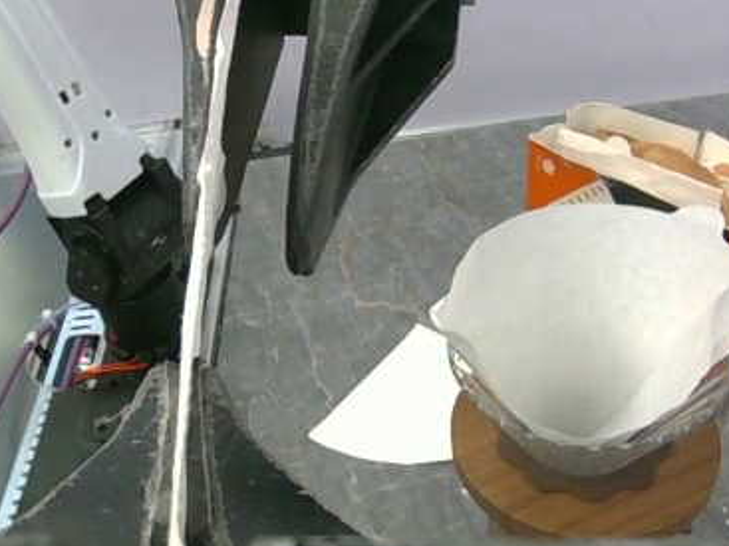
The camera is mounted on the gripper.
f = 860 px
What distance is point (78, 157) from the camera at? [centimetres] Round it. 49 centimetres
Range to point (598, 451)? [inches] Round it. 12 inches
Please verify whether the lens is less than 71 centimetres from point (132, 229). Yes
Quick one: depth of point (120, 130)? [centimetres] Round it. 51 centimetres
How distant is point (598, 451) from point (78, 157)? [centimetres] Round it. 34 centimetres
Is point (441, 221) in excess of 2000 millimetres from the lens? No
